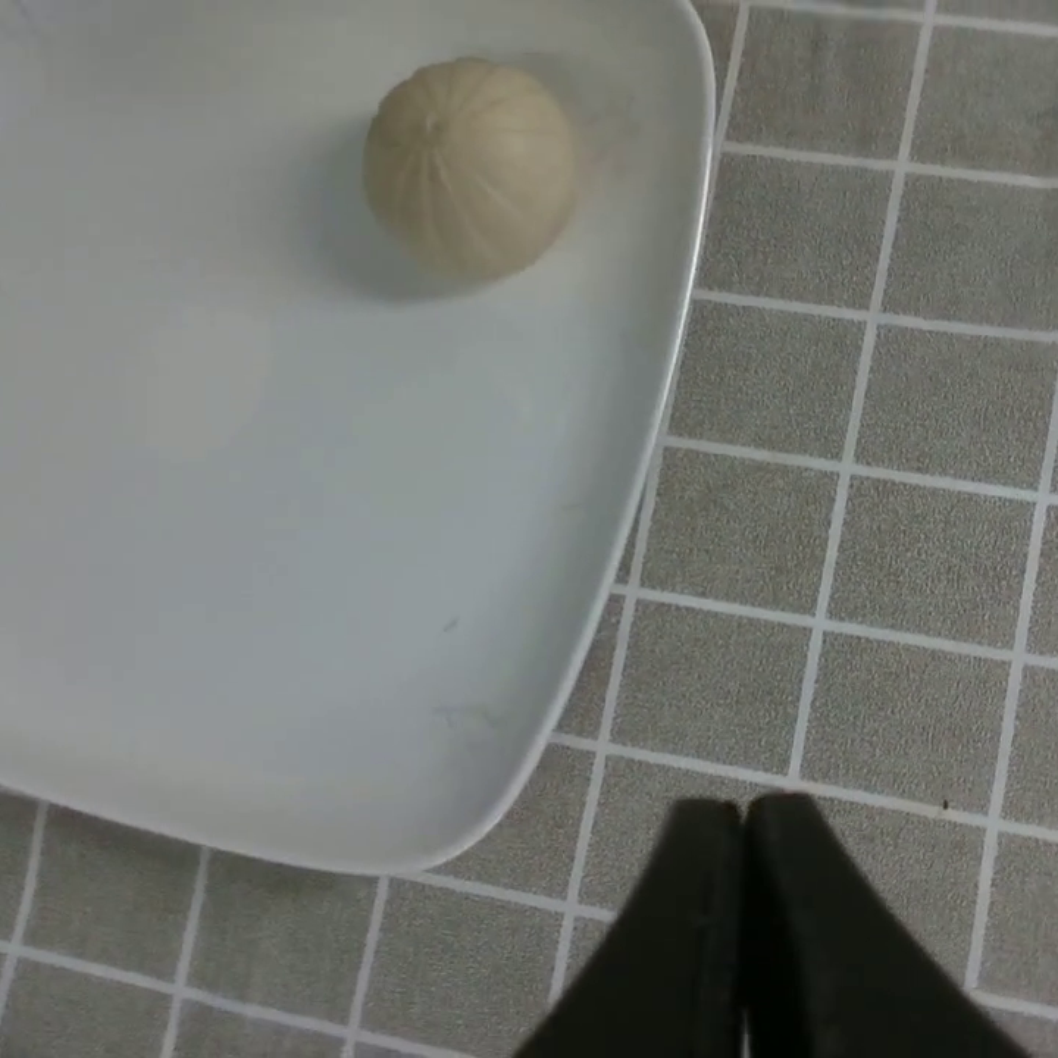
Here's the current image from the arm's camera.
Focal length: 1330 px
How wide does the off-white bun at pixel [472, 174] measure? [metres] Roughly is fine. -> 0.05 m
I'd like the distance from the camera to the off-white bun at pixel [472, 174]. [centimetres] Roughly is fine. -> 32 cm
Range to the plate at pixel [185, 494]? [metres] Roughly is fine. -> 0.36 m
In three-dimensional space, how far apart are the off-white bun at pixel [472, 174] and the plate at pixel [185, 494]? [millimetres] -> 120 mm
